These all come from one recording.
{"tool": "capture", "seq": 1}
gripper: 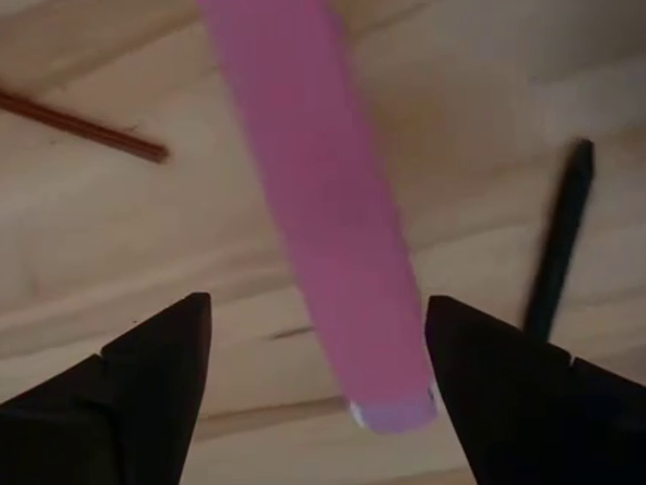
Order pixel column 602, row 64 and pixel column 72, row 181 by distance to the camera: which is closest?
pixel column 602, row 64

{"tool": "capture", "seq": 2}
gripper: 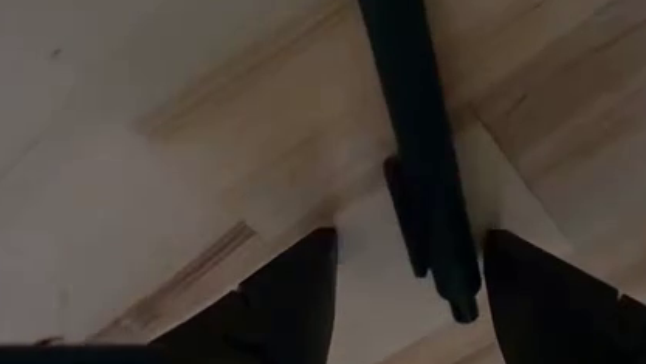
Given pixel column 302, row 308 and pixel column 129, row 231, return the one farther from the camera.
pixel column 129, row 231

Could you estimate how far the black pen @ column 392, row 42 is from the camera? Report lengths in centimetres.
7.6 centimetres

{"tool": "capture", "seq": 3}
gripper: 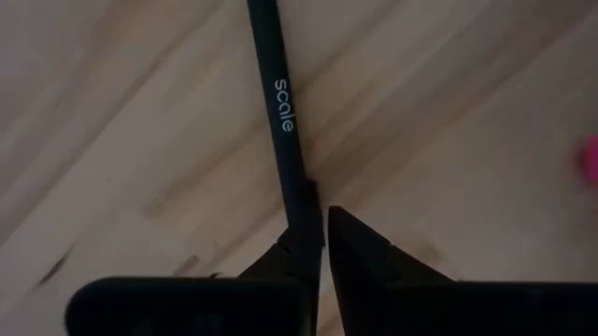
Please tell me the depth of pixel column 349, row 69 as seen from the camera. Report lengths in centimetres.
11.1 centimetres

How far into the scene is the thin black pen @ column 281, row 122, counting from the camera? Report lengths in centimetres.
10.5 centimetres

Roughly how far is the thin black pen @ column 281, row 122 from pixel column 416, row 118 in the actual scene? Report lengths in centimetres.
5.2 centimetres

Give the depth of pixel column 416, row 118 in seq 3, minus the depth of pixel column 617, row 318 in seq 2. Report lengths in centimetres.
5.2 centimetres

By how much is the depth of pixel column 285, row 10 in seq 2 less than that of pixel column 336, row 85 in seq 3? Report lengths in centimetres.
3.2 centimetres

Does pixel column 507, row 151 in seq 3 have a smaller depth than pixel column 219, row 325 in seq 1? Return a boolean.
true

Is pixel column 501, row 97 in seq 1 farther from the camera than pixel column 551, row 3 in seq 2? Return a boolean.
true

